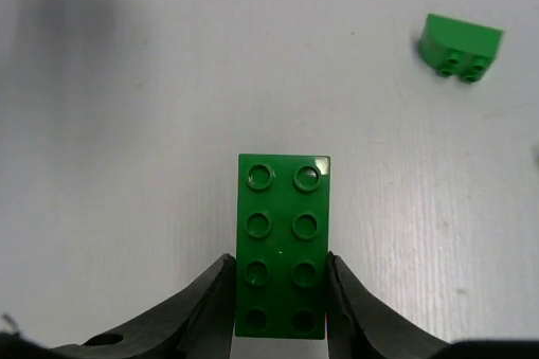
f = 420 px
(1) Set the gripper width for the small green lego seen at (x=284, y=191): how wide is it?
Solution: 30 mm.
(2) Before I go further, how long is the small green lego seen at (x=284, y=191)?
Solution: 63 mm.
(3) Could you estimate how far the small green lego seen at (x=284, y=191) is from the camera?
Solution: 143 mm.
